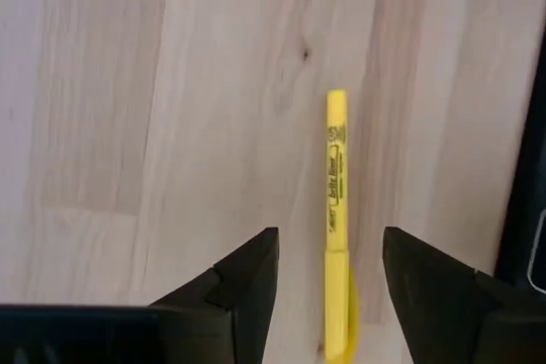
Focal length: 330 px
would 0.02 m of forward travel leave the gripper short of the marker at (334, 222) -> Yes.
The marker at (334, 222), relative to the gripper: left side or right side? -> Right.
